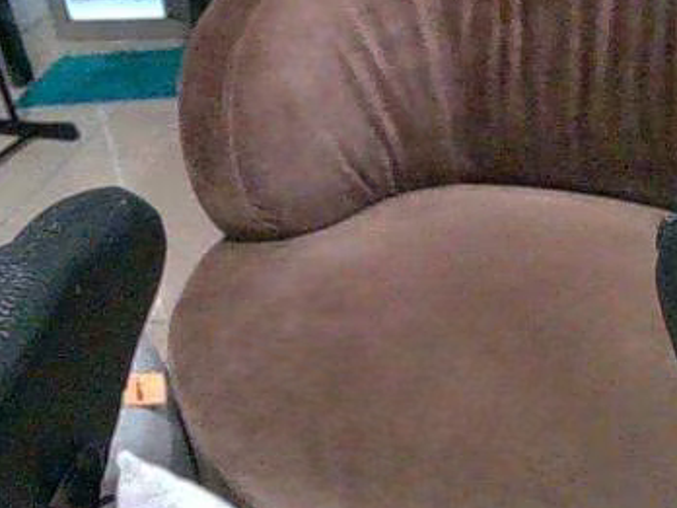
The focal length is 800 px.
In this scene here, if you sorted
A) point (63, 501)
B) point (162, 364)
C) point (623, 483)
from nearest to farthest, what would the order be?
point (63, 501)
point (623, 483)
point (162, 364)

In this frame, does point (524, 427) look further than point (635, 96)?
No

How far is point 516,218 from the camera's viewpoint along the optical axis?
832 mm

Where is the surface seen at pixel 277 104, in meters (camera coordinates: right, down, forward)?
(-0.062, -0.153, 0.804)

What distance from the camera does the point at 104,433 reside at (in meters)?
0.083

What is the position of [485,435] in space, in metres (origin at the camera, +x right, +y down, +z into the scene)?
(0.108, 0.132, 0.600)

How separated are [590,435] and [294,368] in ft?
0.788

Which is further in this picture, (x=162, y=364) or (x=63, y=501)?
(x=162, y=364)

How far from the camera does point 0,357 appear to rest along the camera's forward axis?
0.064 m

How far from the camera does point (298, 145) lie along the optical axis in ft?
2.706

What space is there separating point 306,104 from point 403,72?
0.117m

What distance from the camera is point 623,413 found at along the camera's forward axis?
598 millimetres

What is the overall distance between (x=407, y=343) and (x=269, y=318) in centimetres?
13.8

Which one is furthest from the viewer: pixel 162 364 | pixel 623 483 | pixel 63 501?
pixel 162 364

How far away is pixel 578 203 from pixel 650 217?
0.244 feet

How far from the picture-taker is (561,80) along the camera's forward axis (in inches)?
32.44

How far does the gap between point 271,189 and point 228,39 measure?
160 mm

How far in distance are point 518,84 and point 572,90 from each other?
0.057 metres

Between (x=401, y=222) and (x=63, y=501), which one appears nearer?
(x=63, y=501)

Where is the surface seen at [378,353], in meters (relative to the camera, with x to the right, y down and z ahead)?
(0.033, 0.081, 0.673)

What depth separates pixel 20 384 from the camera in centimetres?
6.5

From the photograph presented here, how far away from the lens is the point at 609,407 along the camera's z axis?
1.981ft

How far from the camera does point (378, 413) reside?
631mm
